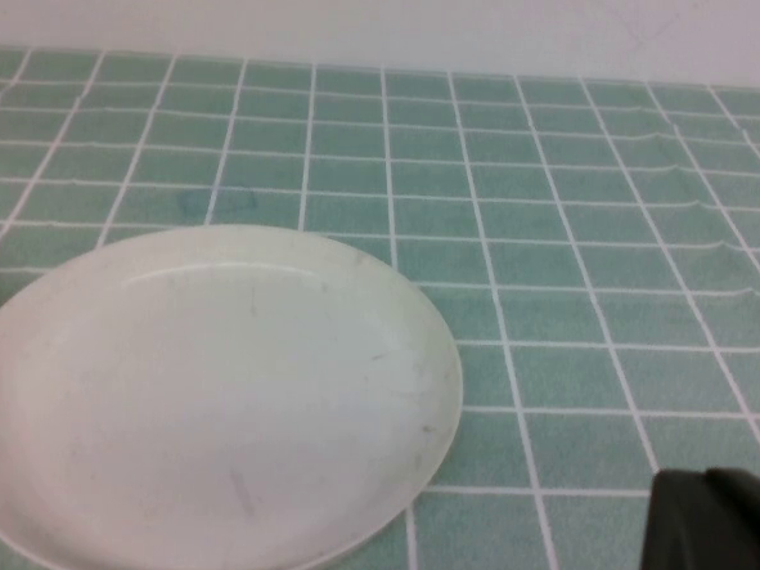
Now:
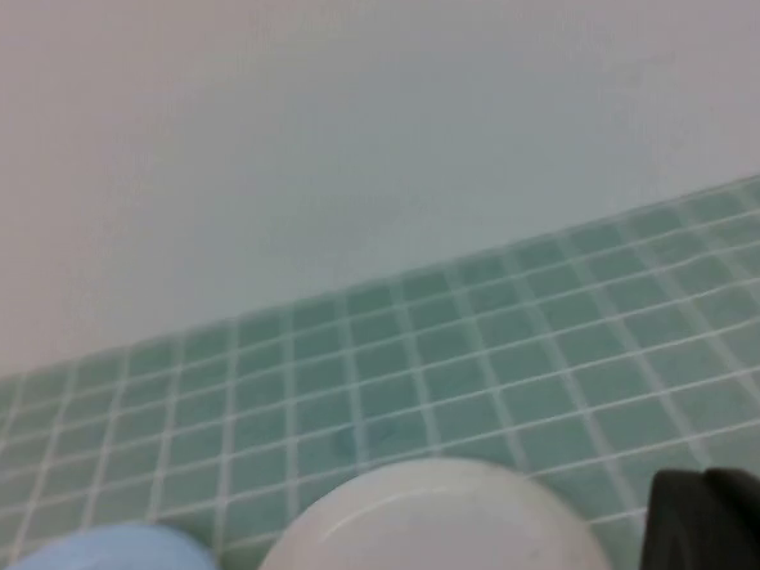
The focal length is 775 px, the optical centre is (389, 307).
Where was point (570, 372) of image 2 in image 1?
[478, 202]
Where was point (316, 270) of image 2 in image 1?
[220, 22]
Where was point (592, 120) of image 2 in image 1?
out of view
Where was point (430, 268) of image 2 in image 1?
[355, 68]
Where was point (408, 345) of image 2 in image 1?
[305, 131]
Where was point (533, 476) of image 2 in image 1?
[407, 287]
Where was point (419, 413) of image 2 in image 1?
[294, 197]
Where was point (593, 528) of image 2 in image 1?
[458, 347]
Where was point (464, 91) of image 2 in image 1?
out of view
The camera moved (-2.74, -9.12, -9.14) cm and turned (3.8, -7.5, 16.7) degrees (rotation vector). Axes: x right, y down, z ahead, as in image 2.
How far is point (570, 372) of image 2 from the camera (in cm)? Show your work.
In image 1: (478, 202)
Lens distortion: small
Without the rotation = (478, 202) rotated by (-3.8, 7.5, -16.7) degrees = (553, 215)
Shift in y = 215 − 372 = -157 px
Pixels from centre = 215 − 307 = -92 px
Depth = (focal length × move down − pixels from centre × move ahead) / shift = (775 × (-9.12) − (-92) × (-9.14)) / (-157) = (-7068 − 840.88) / (-157) = -7908.88 / (-157) = 50.4 cm
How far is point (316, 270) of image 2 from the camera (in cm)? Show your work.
In image 1: (220, 22)
Lens distortion: small
Without the rotation = (220, 22) rotated by (-3.8, 7.5, -16.7) degrees = (261, 128)
Shift in y = 128 − 270 = -142 px
Pixels from centre = 128 − 307 = -179 px
Depth = (focal length × move down − pixels from centre × move ahead) / shift = (775 × (-9.12) − (-179) × (-9.14)) / (-142) = (-7068 − 1636.06) / (-142) = -8704.06 / (-142) = 61.3 cm
